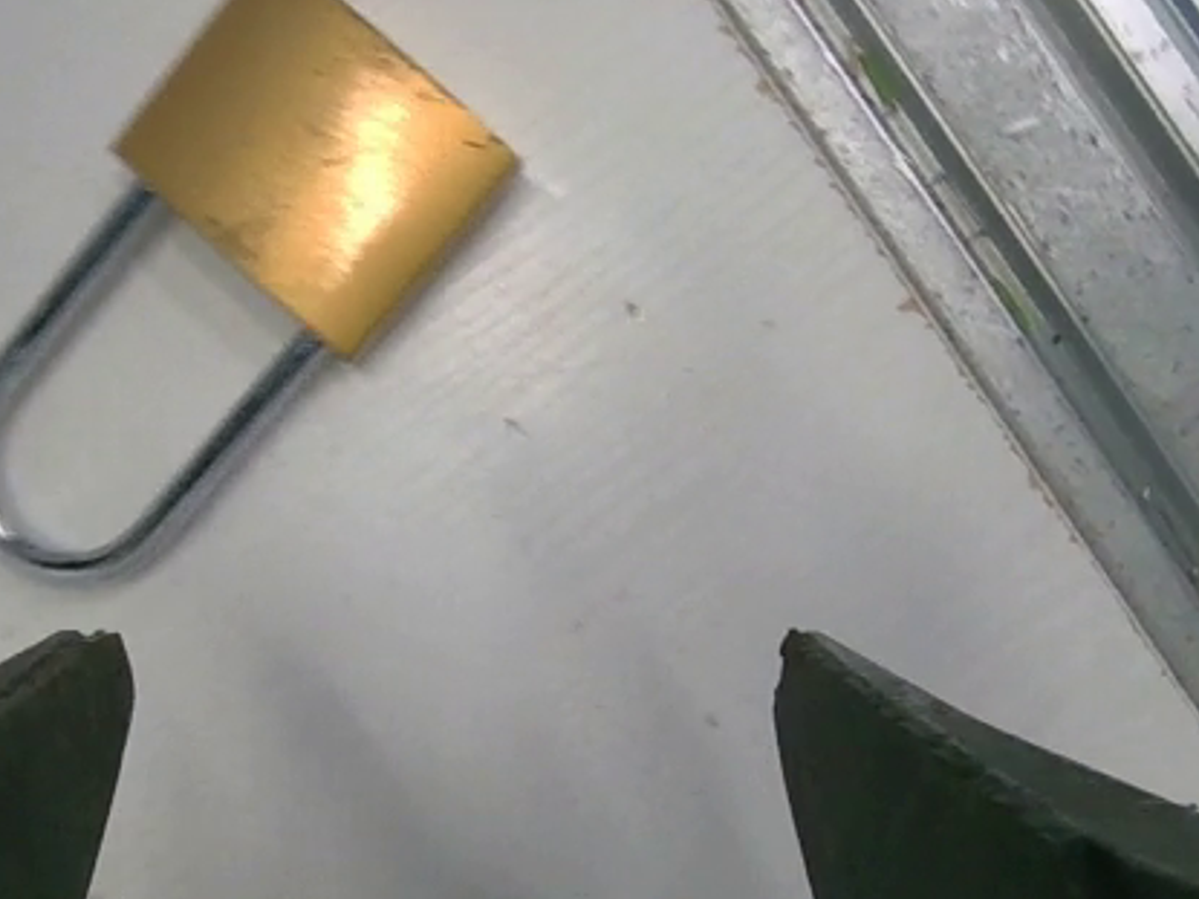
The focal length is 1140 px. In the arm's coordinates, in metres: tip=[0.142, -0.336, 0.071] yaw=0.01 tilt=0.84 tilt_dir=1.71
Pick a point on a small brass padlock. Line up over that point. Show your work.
Small brass padlock: pixel (325, 166)
Spot straight below the gripper: (493, 613)
Offset right in the picture ≈ -0.027 m
Offset up in the picture ≈ 0.076 m
Picture right, in the arm's axes = (cos(yaw), sin(yaw)) = (cos(0.01), sin(0.01)) = (1.000, 0.010)
Picture up, in the arm's axes = (-sin(yaw), cos(yaw)) = (-0.010, 1.000)
Move = offset right × picture right + offset up × picture up = -0.027 × (1.000, 0.010) + 0.076 × (-0.010, 1.000) = (-0.028, 0.076) m
New position = tip + move = (0.142, -0.336) + (-0.028, 0.076) = (0.114, -0.260) m
Distance to move = √((-0.028)² + 0.076²) = 0.081 m
Lined up to begin with (within 0.02 m)? 0.081 ≥ 0.02, so no
